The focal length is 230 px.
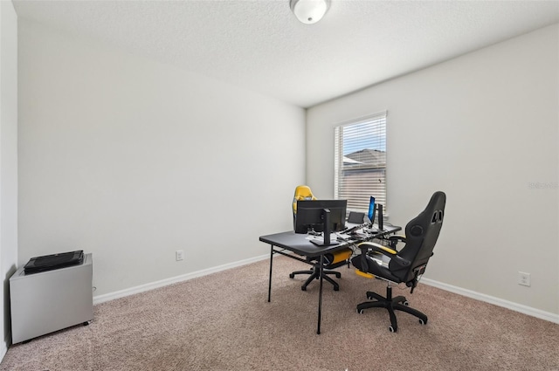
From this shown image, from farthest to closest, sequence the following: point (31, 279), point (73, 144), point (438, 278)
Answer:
point (438, 278), point (73, 144), point (31, 279)

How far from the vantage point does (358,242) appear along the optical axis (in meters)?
2.30

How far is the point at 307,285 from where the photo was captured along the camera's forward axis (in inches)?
113

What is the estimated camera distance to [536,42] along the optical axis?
230 centimetres

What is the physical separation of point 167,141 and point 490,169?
3764 millimetres

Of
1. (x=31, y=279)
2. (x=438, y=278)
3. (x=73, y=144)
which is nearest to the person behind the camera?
(x=31, y=279)

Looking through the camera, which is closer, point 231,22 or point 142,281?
point 231,22

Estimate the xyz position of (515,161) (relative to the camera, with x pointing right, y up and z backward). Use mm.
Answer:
(2424, 251, -2406)

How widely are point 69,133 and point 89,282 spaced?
4.85 feet

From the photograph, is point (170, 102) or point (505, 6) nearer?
point (505, 6)

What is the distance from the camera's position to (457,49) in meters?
2.63

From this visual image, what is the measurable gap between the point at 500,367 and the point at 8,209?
12.7 feet

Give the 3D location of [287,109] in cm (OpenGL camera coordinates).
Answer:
(16, 142, -439)

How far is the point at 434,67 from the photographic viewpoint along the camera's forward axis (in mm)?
2971

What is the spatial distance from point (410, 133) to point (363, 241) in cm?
177

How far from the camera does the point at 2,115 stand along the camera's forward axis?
1772 millimetres

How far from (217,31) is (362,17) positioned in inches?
54.4

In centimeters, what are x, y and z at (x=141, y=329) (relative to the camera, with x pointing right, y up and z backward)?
(-121, -126, -205)

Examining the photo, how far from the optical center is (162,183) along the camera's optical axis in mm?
2938

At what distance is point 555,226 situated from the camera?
2.21 m

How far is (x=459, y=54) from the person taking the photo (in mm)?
2742

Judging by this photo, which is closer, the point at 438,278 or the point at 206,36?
the point at 206,36

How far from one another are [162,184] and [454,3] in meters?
3.44
